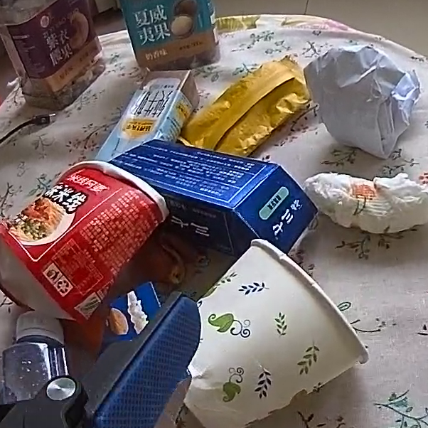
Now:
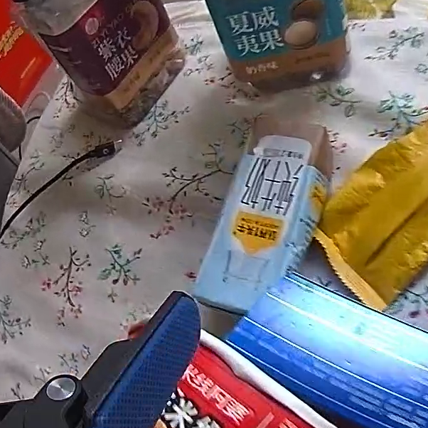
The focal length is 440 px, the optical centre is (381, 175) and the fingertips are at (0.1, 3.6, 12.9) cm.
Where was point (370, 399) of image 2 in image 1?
[189, 181]
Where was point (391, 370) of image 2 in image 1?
[207, 169]
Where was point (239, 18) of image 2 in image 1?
[141, 14]
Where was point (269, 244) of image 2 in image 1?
[145, 133]
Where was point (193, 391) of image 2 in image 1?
[72, 182]
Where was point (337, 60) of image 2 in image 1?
[208, 48]
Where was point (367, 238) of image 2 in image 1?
[214, 135]
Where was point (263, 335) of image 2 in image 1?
[126, 159]
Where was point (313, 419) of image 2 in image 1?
[148, 190]
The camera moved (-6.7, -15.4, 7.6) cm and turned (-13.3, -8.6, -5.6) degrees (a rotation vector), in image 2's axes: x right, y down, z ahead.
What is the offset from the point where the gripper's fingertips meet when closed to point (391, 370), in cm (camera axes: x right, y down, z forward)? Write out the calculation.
Same point in image 1: (207, 169)
Lens distortion: significant, but it mostly cancels in the depth
Without the rotation = (207, 169) rotated by (13.3, 8.6, 5.6) degrees = (282, 54)
Shift in y = 54 - 370 = -316 px
Pixels from centre = 54 - 175 = -121 px
Depth = (focal length · move down - pixels from centre · move ahead) / shift = (440 · (-15.4) - (-121) · 7.6) / (-316) = (-6776 - (-919.6)) / (-316) = -5856.4 / (-316) = 18.5 cm
Right of the camera ≈ 0.4 cm
Down from the camera ≈ 8.8 cm
Offset = (right, down, depth) - fingertips = (0.4, 8.8, 18.5) - (0.1, 3.6, 12.9) = (0.3, 5.2, 5.6) cm
Is that point where the fingertips would close? no
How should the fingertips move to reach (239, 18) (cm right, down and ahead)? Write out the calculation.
Same point in image 1: (141, 14)
Lens distortion: too large to triangulate
Depth by eye ≈ 26.4 cm
Right of the camera ≈ -9.3 cm
Down from the camera ≈ -10.2 cm
Offset = (right, down, depth) - fingertips = (-9.3, -10.2, 26.4) - (0.1, 3.6, 12.9) = (-9.4, -13.8, 13.5) cm
Is that point where the fingertips would close? no
